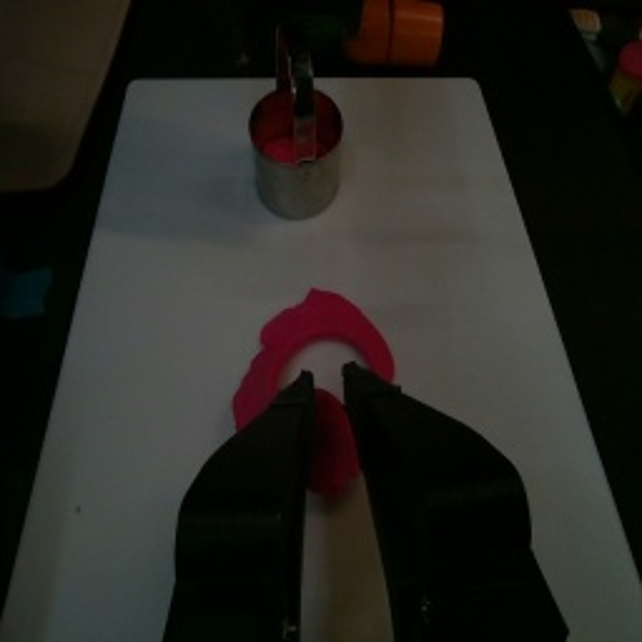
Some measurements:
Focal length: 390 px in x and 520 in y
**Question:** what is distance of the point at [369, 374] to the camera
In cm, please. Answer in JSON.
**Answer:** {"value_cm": 13.1}

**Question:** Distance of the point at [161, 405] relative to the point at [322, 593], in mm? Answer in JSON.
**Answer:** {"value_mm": 97}

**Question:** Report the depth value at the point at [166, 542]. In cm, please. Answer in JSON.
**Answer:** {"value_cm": 16.0}

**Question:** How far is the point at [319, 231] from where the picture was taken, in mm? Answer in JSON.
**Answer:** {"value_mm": 229}

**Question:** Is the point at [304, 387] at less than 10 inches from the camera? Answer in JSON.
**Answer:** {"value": true}

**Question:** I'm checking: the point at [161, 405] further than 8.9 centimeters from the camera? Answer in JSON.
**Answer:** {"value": true}

